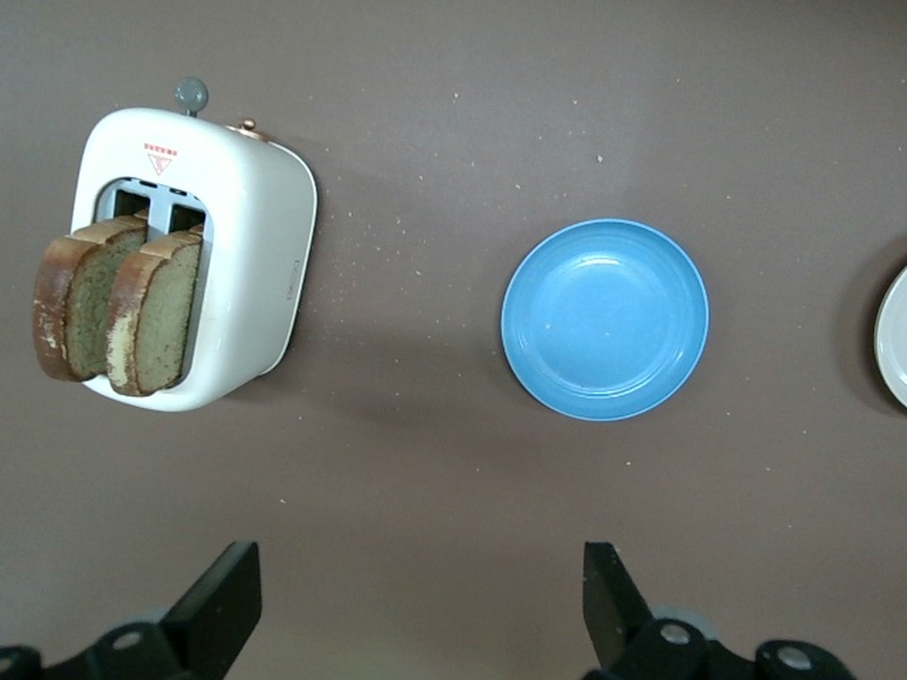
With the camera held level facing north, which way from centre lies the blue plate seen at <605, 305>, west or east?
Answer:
east
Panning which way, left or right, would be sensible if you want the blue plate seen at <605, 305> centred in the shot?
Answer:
right
